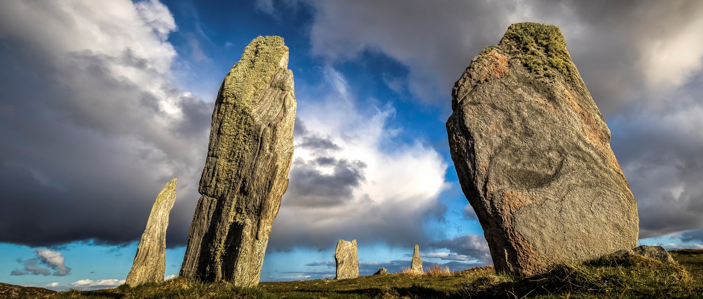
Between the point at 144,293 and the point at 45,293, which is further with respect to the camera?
the point at 45,293

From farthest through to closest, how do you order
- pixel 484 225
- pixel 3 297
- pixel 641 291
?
pixel 3 297
pixel 484 225
pixel 641 291

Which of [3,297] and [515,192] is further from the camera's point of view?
[3,297]

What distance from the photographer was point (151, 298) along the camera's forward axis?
24.5 feet

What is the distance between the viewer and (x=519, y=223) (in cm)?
677

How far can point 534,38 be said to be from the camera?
29.9 feet

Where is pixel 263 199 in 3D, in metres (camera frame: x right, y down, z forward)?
(-2.65, 1.51, 11.02)

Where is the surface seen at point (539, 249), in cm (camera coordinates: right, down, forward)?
(337, 179, 658)

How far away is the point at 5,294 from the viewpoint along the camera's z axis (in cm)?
1216

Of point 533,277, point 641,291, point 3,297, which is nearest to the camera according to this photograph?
point 641,291

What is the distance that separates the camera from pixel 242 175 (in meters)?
11.6

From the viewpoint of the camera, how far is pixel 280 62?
47.5ft

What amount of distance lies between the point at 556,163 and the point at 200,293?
7714 mm

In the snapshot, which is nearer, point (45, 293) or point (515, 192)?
point (515, 192)

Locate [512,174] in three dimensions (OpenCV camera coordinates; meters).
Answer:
(3.18, 0.49, 7.21)

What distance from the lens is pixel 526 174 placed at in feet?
23.6

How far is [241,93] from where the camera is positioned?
1325 cm

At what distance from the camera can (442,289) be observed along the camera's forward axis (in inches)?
406

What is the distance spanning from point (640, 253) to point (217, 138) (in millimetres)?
11830

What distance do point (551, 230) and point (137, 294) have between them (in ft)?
28.6

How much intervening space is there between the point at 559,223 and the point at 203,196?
10.3 meters

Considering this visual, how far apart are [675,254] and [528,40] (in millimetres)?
11547

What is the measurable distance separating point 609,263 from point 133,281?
14.9 meters
